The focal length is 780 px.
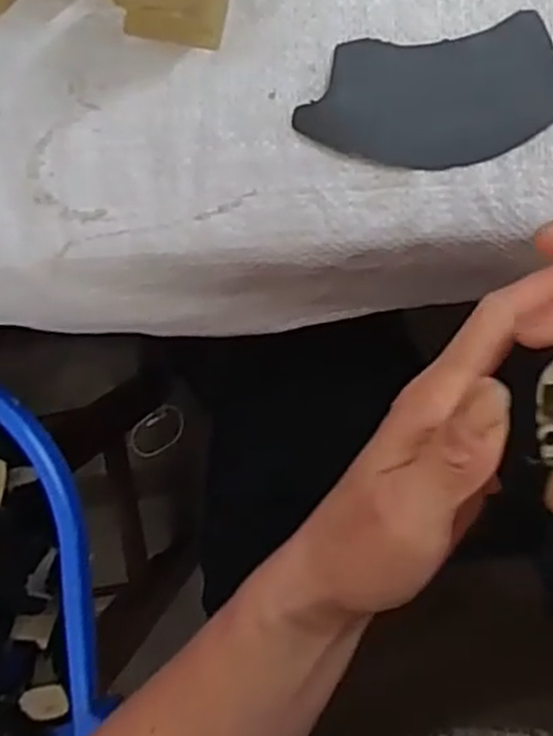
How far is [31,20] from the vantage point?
0.351 metres

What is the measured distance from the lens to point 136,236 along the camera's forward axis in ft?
1.150

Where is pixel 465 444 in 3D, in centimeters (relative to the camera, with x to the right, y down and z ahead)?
(5.3, 2.1, 22.1)

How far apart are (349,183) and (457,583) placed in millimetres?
222

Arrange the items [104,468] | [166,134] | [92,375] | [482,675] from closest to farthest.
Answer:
[166,134] → [482,675] → [104,468] → [92,375]

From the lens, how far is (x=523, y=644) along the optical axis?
393 millimetres

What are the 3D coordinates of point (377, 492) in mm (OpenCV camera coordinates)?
(31, 37, 240)

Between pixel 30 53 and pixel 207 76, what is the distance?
83 mm

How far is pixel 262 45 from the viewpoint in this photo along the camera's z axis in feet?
1.085

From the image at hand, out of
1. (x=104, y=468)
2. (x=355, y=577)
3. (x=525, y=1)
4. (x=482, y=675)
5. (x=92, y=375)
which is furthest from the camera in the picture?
(x=92, y=375)

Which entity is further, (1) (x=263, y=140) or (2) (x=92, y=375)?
(2) (x=92, y=375)

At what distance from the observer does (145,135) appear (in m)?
0.343

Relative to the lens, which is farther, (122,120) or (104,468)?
(104,468)

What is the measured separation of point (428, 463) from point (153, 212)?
17.9cm

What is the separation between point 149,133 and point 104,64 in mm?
38

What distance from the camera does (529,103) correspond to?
30.9 centimetres

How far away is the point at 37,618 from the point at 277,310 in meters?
0.347

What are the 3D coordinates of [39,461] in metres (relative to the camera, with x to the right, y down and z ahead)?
(-0.134, 0.051, 0.472)

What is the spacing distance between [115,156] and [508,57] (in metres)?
0.177

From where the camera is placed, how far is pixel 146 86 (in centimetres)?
34.3

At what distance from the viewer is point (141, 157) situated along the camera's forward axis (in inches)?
13.55

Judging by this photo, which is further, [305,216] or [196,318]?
[196,318]

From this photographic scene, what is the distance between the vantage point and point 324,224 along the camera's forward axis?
0.334 meters
